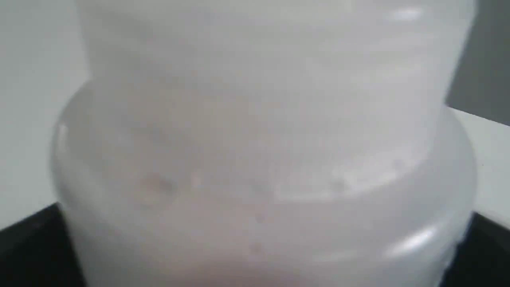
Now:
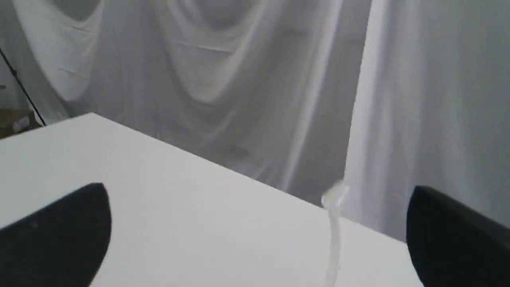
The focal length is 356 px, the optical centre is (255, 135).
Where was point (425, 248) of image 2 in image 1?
on the gripper
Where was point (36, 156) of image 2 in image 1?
out of view
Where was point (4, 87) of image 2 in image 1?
out of view
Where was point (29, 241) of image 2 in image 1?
on the gripper
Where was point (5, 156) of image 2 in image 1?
out of view
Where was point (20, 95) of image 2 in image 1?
out of view
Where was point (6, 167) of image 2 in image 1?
out of view
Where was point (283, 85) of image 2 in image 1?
out of view
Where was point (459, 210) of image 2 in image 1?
on the gripper
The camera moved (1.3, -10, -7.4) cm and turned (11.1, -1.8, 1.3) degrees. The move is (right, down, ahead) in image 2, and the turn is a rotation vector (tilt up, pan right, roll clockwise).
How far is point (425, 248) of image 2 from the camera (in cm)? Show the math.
In image 1: it moves with the camera, so can't triangulate
Depth ≈ 10.9 cm
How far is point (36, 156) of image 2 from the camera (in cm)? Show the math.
In image 1: out of view, so can't triangulate
Depth ≈ 58.0 cm
